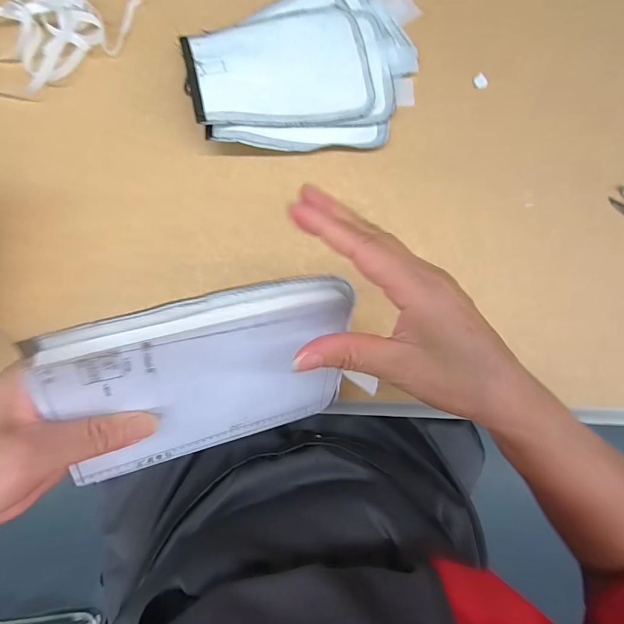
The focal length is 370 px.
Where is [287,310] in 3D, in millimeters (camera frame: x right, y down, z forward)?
(-15, -1, 232)

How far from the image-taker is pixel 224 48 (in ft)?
1.203

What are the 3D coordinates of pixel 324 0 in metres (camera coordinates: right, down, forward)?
(0.014, -0.338, 0.387)

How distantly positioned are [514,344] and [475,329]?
21.0cm

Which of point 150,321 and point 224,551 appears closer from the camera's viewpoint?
point 150,321

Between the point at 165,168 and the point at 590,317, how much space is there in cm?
45.4

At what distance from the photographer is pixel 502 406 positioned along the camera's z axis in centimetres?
19.3

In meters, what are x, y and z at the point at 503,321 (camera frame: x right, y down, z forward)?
(0.190, 0.009, 0.363)

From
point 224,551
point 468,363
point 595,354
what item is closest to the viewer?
point 468,363

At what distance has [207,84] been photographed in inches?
13.69

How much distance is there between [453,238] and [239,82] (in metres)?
0.263

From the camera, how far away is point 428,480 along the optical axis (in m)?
0.407

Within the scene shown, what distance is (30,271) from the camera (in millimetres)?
374

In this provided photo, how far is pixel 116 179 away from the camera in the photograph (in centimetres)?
38.6

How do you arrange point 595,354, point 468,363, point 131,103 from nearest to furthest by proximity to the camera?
1. point 468,363
2. point 595,354
3. point 131,103

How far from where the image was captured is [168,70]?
1.280 feet

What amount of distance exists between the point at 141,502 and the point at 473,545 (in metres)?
0.381

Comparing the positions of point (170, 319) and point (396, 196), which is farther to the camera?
point (396, 196)

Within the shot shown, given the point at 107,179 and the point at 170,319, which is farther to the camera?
the point at 107,179

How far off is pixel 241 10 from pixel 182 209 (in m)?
0.233

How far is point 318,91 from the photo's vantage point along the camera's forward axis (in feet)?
1.214

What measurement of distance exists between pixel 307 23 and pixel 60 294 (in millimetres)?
378

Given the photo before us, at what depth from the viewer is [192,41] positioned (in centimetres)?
37.1
